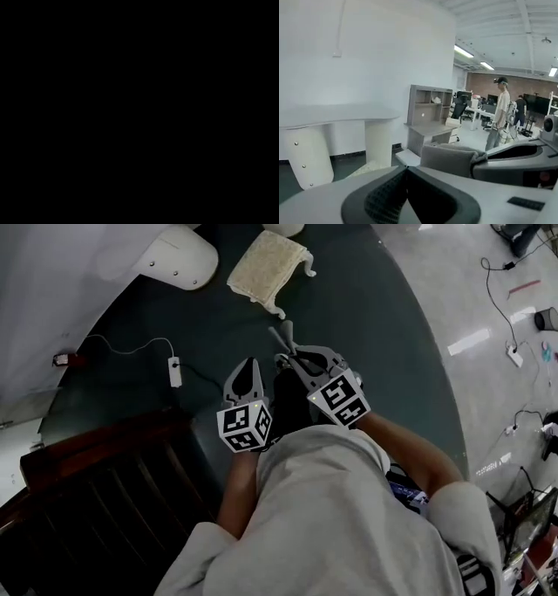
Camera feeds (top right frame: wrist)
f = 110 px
Operator: Does the spot at (x=469, y=72) appear deeper in the image than the cloth near (x=449, y=155)? Return a boolean.
Robot: true
Operator: Let me know the depth of the spot at (x=439, y=155).
Robot: 15.6 centimeters
Operator: What's the camera depth reading for the spot at (x=369, y=149)?
Robot: 104.5 centimeters
Operator: how much deeper in the frame is the spot at (x=392, y=62) than the spot at (x=308, y=48)
Robot: 65.2 centimeters
Operator: depth from camera for the spot at (x=421, y=63)
Robot: 172.1 centimeters
